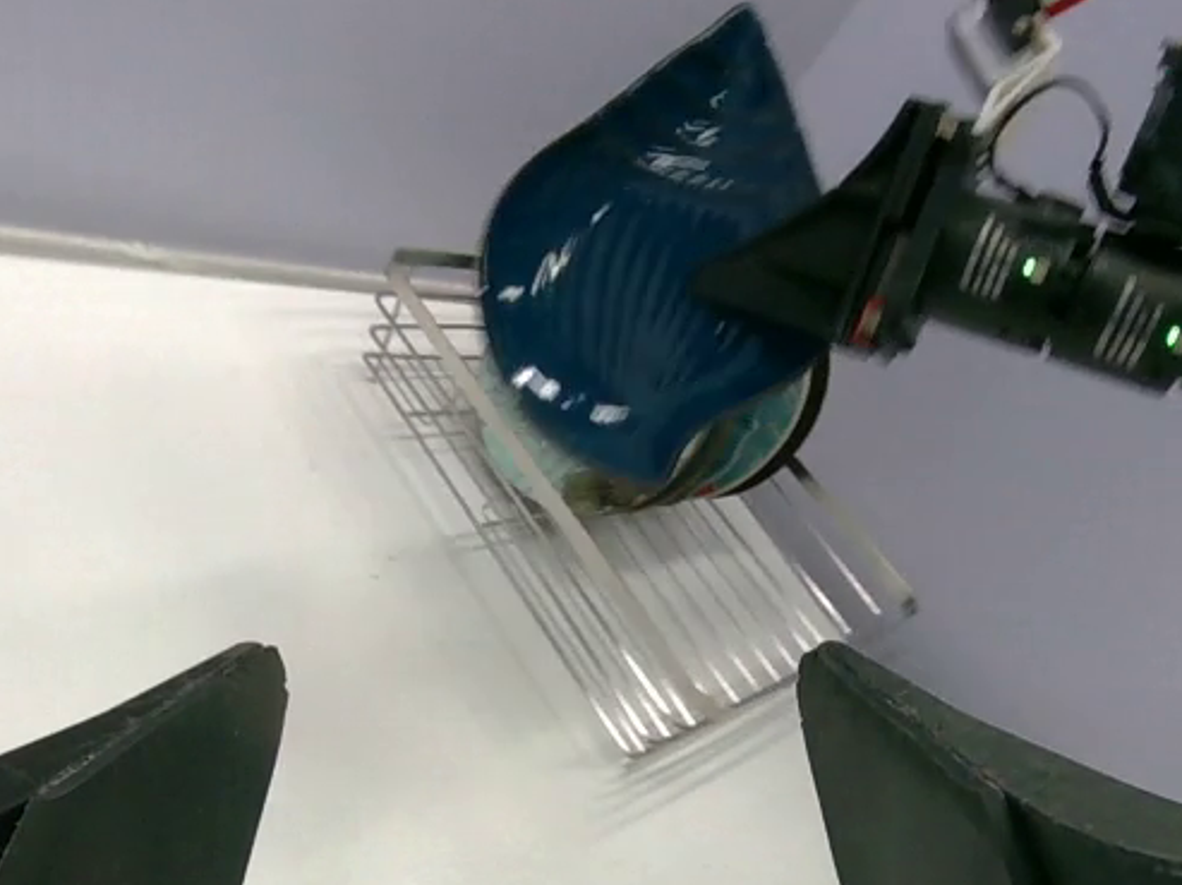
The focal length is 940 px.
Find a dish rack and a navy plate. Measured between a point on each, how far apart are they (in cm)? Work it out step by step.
Dish rack: at (679, 612), depth ≈ 75.7 cm
Navy plate: at (691, 164), depth ≈ 39.4 cm
Gap across the image ≈ 21.6 cm
Depth gap = 75.7 - 39.4 = 36.3 cm
Total distance = √(gap across the image² + depth gap²) = √(21.6² + 36.3²) = 42.2 cm
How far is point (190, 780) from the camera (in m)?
0.112
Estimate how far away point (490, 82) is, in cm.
73.6
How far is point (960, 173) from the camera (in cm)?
35.6
